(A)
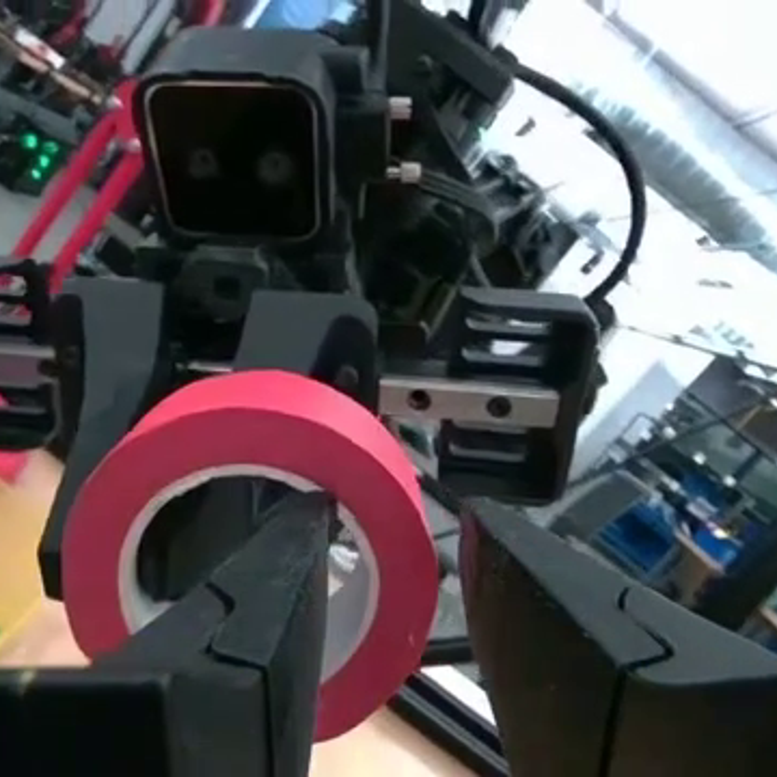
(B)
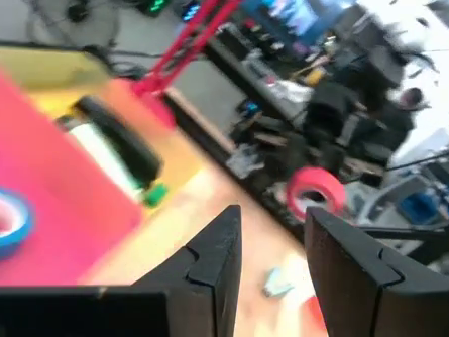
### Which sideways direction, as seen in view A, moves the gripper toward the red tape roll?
Left

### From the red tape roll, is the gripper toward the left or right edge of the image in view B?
Left

